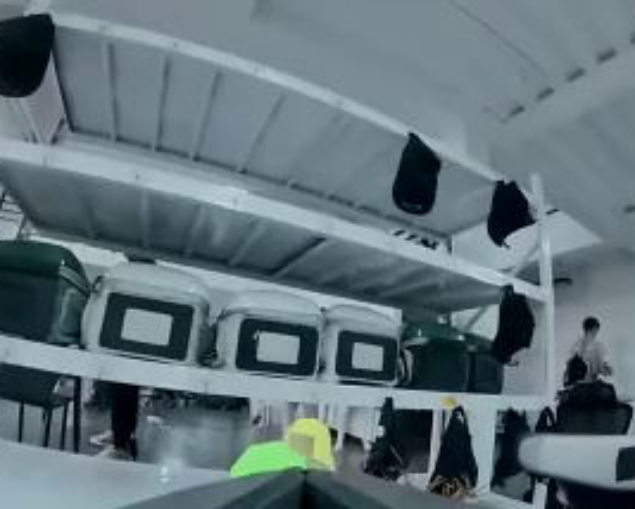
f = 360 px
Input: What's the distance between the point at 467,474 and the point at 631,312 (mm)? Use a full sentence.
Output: The point at 631,312 lies at a distance from the point at 467,474 of about 4234 millimetres.
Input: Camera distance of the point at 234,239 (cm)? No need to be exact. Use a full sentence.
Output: The range from the camera to the point at 234,239 is 113 centimetres.
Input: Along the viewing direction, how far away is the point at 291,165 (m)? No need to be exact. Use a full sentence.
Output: Seen from the camera, the point at 291,165 lies at a depth of 1.43 metres.
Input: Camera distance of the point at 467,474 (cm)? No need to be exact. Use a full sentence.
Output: The camera sees the point at 467,474 at a depth of 82 centimetres.
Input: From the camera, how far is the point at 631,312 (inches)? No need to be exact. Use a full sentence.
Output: Relative to the camera, the point at 631,312 sits at a depth of 136 inches.
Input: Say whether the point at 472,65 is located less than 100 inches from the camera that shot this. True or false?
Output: true
